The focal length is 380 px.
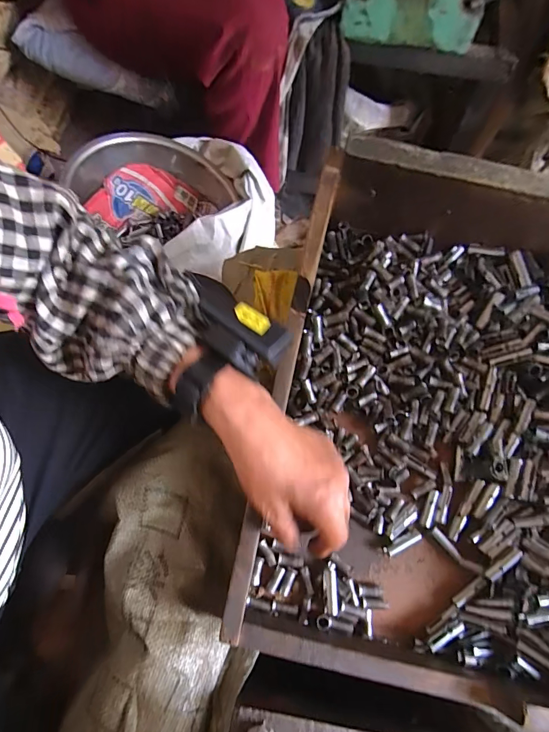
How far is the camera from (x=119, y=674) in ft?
0.946

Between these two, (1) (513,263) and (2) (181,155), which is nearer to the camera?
(1) (513,263)

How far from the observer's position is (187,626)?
1.019ft

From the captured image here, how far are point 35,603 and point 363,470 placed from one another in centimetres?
53.0

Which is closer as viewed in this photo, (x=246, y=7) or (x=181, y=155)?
(x=246, y=7)

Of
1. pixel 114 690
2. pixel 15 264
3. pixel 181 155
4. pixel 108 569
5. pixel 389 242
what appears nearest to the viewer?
pixel 15 264

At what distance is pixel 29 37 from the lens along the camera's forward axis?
0.868 m

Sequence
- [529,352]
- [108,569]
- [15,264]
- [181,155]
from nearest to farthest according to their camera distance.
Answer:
[15,264], [108,569], [529,352], [181,155]

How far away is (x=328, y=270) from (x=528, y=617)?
380mm

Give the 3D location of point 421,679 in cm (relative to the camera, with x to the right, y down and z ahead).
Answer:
(11.6, 25.1, 26.9)

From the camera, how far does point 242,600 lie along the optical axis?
0.931 ft

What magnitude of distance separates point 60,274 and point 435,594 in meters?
0.424

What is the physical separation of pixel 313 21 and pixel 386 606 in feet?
2.794

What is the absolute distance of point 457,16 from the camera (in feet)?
2.296

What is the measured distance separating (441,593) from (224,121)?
85.2 centimetres

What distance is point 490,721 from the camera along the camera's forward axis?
0.296m

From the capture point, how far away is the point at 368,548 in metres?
0.358

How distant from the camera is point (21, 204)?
25.7cm

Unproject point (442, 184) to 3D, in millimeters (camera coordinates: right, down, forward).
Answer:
(155, -158, 403)

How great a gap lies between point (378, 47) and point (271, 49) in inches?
7.02

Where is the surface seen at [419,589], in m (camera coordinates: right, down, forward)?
(0.139, 0.221, 0.343)

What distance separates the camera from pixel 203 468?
37.2cm

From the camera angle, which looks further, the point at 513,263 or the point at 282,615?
the point at 513,263
